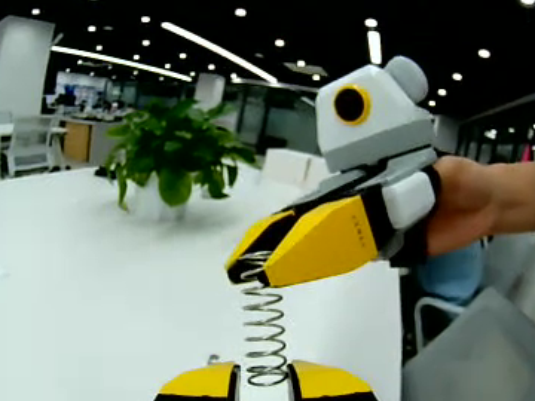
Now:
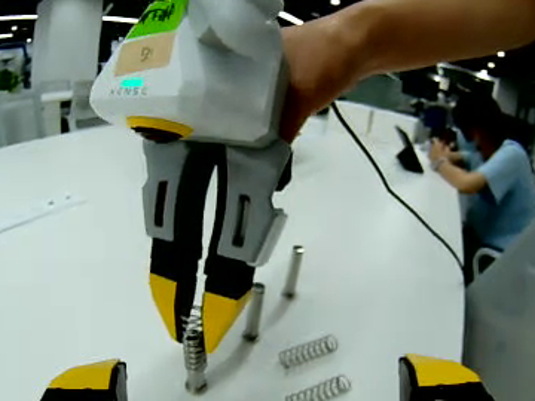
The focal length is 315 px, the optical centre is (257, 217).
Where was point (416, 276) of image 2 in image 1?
[351, 358]
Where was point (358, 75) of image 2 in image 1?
moved
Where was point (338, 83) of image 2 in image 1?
moved
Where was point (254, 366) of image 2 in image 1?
out of view
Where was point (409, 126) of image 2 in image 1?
hidden
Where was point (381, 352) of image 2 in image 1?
out of view
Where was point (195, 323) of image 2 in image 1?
out of view
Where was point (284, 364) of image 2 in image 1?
out of view
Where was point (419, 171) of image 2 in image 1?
hidden
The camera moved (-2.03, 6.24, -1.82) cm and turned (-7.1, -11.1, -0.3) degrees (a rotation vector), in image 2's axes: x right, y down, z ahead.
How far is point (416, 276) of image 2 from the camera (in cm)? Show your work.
Same point in image 1: (351, 358)
Lens distortion: too large to triangulate
Depth: about 38.5 cm
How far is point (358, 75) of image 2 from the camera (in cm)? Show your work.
Same point in image 1: it moved, so can't triangulate
Depth: about 16.9 cm
